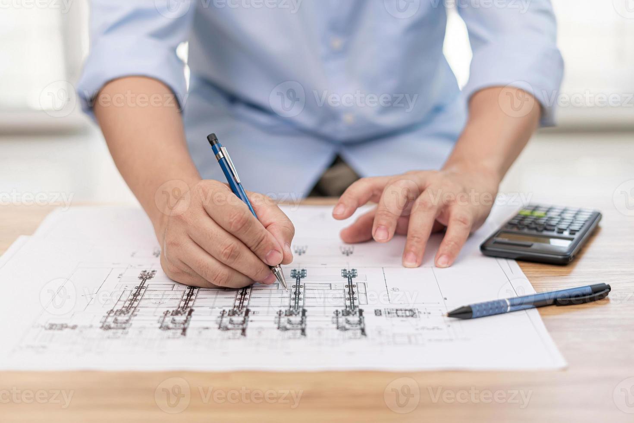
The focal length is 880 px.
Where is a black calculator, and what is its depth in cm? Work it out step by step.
Position in the image: (543, 235)
Endpoints: (480, 247), (600, 219)
Size in the image = √((600 − 480)² + (247 − 219)²) = 123 px
True size ≈ 11.8 cm
Depth = focal length × true size ÷ size in the image = 880 × 11.8 ÷ 123 = 84.4 cm
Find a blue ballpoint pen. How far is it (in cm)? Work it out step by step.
Position in the image: (533, 301)
Endpoints: (447, 315), (610, 288)
Size in the image = √((610 − 447)² + (315 − 288)²) = 165 px
True size ≈ 13.4 cm
Depth = focal length × true size ÷ size in the image = 880 × 13.4 ÷ 165 = 71.5 cm
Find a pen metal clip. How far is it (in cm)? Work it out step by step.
Position in the image: (582, 298)
Endpoints: (554, 304), (609, 292)
Size in the image = √((609 − 554)² + (304 − 292)²) = 56 px
True size ≈ 4.6 cm
Depth = focal length × true size ÷ size in the image = 880 × 4.6 ÷ 56 = 72.3 cm
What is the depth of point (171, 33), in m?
0.959
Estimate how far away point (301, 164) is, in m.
1.066
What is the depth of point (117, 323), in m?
0.691
